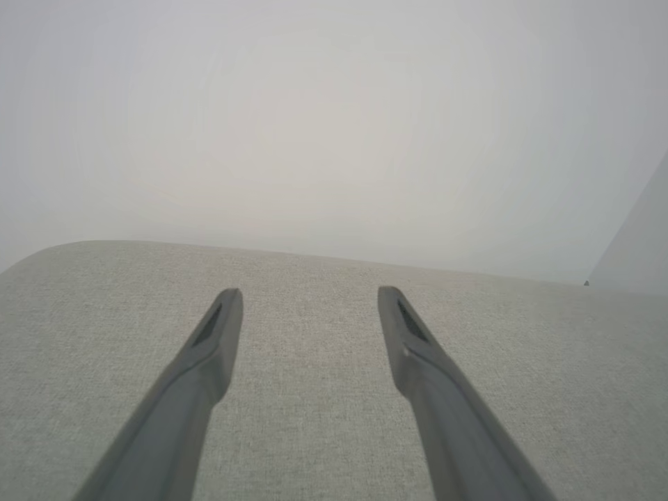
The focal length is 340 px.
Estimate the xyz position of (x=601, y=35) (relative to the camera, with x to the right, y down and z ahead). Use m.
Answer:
(0.422, -0.338, 0.521)

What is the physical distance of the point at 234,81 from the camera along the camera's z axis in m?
0.485

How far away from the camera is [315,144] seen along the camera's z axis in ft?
1.822

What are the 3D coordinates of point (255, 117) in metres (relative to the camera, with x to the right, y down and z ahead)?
(-0.124, -0.210, 0.521)

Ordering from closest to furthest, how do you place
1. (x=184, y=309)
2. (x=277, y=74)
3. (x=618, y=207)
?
(x=184, y=309) → (x=277, y=74) → (x=618, y=207)

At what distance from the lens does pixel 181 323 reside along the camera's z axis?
11.58 inches

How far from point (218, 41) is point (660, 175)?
858mm

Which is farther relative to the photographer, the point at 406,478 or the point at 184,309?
the point at 184,309

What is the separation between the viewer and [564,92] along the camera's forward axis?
1.845 feet

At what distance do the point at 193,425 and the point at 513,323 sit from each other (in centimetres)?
38.7

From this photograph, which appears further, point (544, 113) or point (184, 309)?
point (544, 113)

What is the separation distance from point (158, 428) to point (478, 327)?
0.353 meters

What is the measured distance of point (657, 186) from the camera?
68.6 cm

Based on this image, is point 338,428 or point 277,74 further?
point 277,74

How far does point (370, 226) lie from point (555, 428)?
1.425 ft

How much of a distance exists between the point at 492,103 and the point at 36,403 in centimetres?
67.0

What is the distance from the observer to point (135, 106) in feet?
1.599

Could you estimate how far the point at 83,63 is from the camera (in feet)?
1.450

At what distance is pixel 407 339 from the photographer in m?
0.080

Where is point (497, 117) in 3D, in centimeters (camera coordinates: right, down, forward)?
(27.2, -22.4, 57.0)

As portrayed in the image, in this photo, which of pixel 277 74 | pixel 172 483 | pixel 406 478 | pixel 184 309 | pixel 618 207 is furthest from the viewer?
pixel 618 207

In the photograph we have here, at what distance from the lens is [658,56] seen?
1.798ft

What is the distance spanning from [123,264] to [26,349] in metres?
0.141
